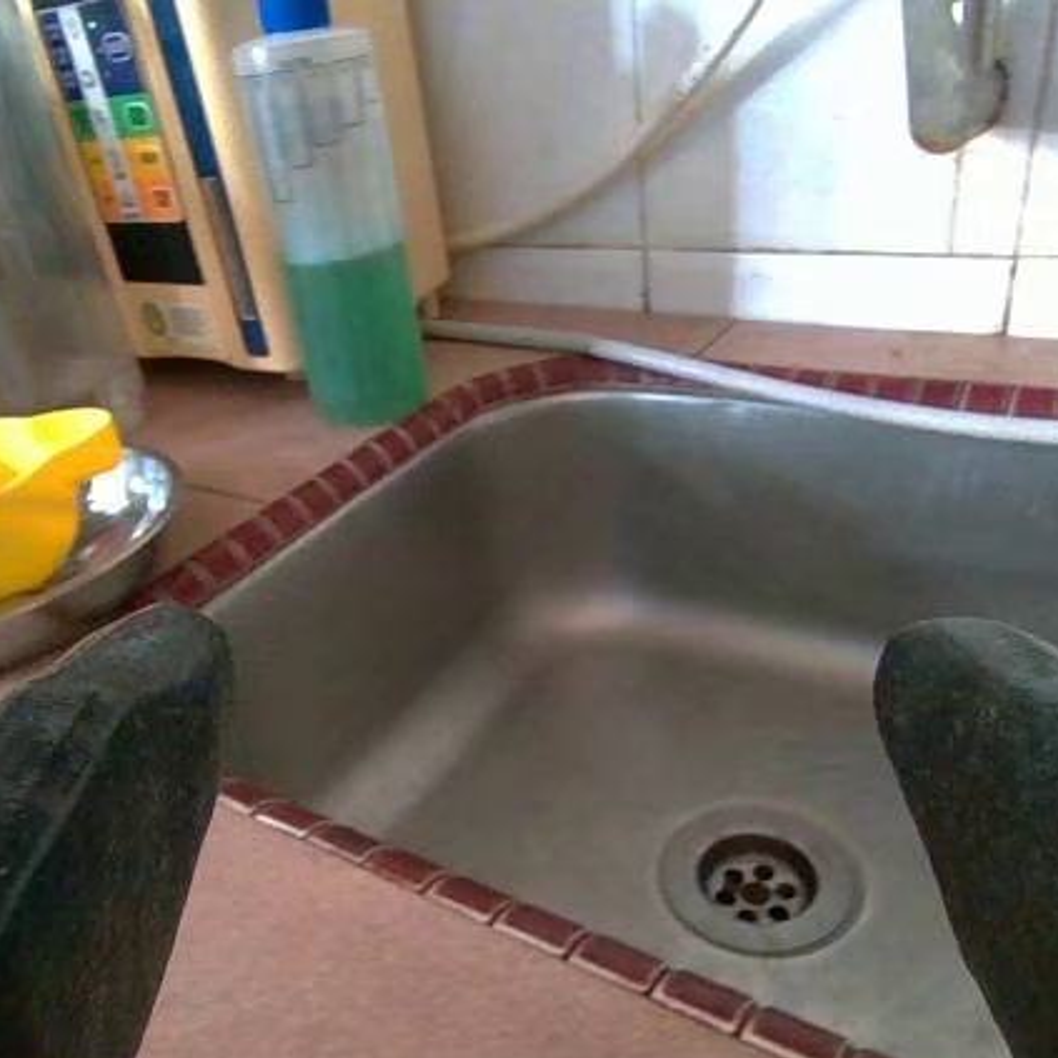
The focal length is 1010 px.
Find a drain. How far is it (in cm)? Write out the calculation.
Pixel: (759, 881)
Edge pixels: (662, 861), (858, 901)
Apparent span = sqrt((858 - 662)^2 + (901 - 861)^2) = 200 px
Actual span: about 8.3 cm
Depth = focal length * actual span / apparent span = 1010 * 8.3 / 200 = 41.9 cm
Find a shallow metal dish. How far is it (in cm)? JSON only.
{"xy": [131, 501], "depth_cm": 39.1}
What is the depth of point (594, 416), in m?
0.525
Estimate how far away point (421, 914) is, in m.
0.235
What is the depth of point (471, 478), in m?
0.522
